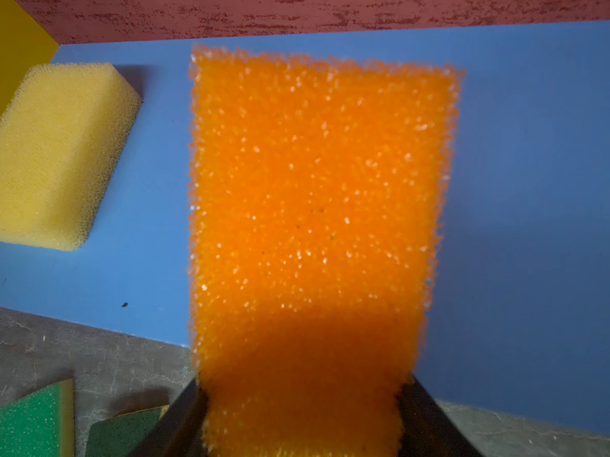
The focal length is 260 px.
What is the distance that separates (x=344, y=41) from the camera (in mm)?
176

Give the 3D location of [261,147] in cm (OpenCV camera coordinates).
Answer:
(-1.1, -1.9, 6.7)

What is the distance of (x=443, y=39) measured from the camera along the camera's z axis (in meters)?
0.165

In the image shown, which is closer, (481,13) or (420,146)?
(420,146)

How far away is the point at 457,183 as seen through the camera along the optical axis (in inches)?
5.32

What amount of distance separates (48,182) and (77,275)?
0.050m

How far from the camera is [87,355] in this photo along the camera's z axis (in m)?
0.280

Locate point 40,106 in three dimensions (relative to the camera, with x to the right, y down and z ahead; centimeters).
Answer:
(-16.9, -7.3, 16.1)

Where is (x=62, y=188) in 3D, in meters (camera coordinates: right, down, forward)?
(-0.135, -0.021, 0.141)

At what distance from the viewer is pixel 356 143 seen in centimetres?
6.6

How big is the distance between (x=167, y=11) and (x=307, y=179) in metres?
0.449

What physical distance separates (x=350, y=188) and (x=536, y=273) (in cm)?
10.7

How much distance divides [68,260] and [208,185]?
0.476ft

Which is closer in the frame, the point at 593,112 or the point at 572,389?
the point at 572,389

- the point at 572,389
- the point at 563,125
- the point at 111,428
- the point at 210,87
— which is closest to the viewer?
the point at 210,87

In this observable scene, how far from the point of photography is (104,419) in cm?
25.8

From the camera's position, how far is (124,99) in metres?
0.172

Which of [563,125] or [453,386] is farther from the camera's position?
[563,125]

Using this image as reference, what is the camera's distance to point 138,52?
20.5cm

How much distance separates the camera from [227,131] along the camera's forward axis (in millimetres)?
66

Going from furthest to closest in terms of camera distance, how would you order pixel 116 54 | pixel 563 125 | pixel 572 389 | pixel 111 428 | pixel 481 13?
1. pixel 481 13
2. pixel 111 428
3. pixel 116 54
4. pixel 563 125
5. pixel 572 389

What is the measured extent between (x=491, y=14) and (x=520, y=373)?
35.6 cm

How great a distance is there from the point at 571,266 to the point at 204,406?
0.154 meters
